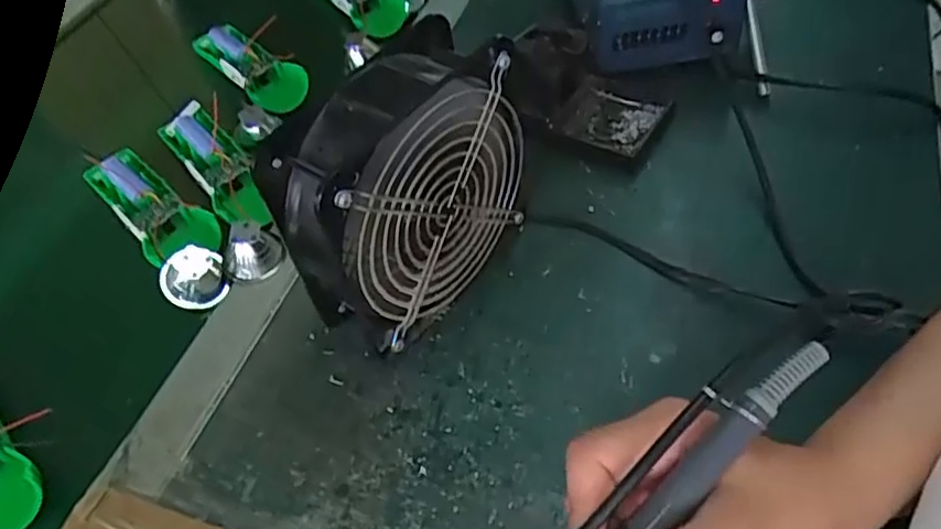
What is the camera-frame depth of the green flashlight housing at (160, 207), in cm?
49.7
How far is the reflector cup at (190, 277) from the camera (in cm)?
45.8
